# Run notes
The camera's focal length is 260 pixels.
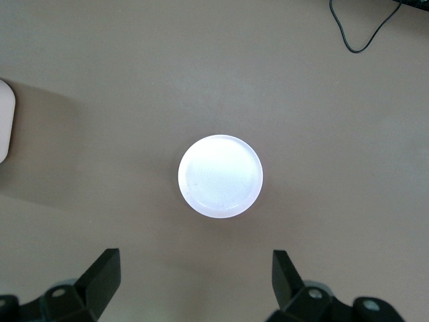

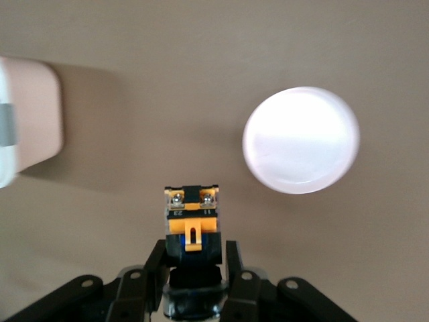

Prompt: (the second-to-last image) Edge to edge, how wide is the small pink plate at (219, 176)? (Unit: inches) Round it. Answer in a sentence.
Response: The small pink plate at (219, 176) measures 7 inches across.

